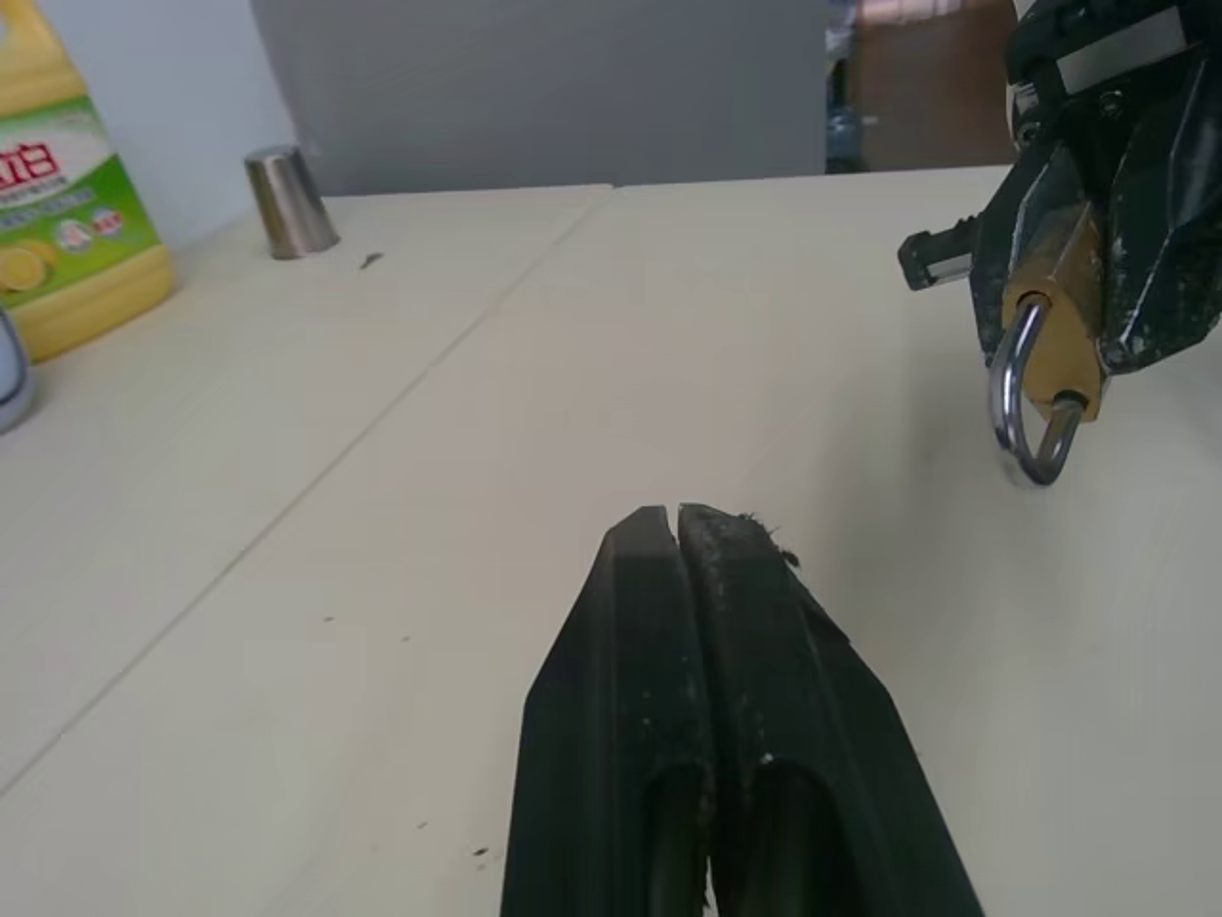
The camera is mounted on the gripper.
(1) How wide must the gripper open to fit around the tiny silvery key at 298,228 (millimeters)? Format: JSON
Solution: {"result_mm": 42}
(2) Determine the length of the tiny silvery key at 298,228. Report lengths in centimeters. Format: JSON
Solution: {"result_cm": 7.9}
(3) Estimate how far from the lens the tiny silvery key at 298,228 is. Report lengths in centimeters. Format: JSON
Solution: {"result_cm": 56.2}
